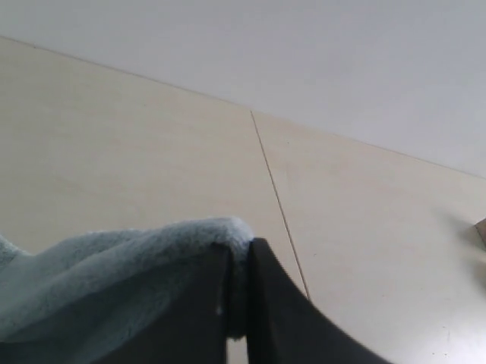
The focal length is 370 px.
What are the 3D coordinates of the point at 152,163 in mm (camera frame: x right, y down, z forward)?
(-125, -4, 523)

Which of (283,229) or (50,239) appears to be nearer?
(50,239)

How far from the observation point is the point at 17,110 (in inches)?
18.73

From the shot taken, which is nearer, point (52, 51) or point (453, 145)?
point (52, 51)

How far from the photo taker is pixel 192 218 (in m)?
0.489

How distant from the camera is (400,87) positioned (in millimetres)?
743

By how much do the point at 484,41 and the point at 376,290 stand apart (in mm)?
499

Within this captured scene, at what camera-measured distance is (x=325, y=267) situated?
54.4 centimetres

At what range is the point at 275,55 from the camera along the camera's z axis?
63.9cm

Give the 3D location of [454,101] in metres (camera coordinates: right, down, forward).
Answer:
(0.450, -0.136, 0.800)

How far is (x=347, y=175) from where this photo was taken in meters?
0.744

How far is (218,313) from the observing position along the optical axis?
7.6 cm

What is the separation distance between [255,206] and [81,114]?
0.918 ft

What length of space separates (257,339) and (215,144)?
21.28 inches

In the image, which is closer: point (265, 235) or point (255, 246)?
point (255, 246)

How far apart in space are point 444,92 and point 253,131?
41.1 cm

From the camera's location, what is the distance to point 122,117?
557 mm
